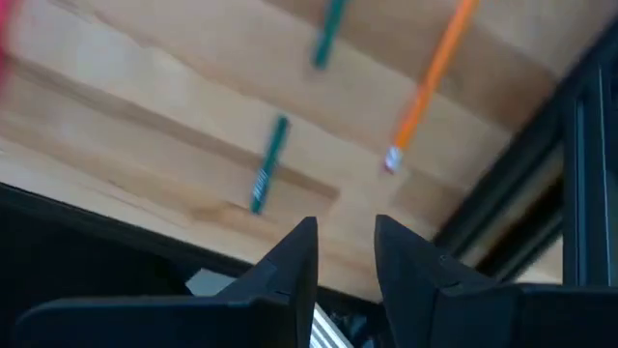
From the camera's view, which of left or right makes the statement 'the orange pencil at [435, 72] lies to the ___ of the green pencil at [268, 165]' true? right
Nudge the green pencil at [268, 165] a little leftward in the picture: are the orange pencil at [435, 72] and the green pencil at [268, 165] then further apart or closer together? further apart
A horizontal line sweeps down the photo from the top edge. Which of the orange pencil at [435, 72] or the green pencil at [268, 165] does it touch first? the orange pencil
